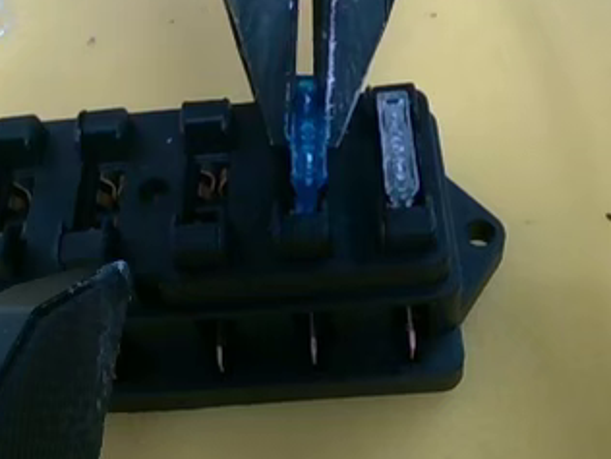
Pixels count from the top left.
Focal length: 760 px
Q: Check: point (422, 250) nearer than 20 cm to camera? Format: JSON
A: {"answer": true}
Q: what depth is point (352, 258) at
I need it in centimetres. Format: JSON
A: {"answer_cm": 11.0}
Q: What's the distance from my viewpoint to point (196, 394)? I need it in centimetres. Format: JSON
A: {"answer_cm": 12.4}
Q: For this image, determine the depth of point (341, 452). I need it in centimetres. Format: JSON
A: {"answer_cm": 12.6}
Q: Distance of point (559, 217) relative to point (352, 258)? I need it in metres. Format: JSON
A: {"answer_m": 0.056}
